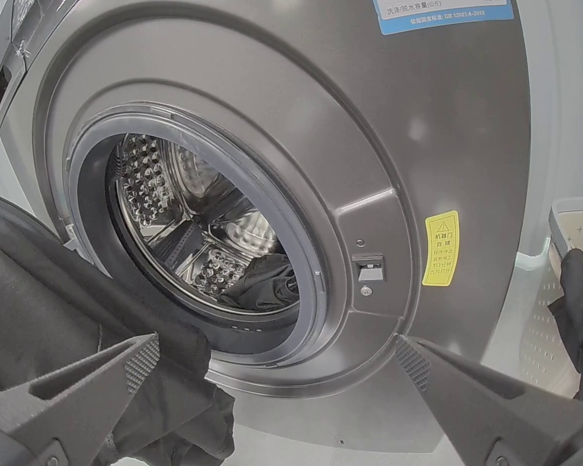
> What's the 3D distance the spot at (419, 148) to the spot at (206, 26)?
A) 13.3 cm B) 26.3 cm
A)
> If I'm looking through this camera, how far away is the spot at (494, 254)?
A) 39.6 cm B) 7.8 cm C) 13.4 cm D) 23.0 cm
C)
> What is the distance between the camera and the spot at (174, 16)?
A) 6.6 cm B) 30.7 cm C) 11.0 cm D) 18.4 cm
C)
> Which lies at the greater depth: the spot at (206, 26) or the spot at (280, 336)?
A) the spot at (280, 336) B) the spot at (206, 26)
A)
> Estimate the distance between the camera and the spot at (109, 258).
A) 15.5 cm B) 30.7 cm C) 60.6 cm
B)
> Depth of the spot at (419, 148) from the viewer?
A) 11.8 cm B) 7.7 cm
A)
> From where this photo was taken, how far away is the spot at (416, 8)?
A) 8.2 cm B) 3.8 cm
A)
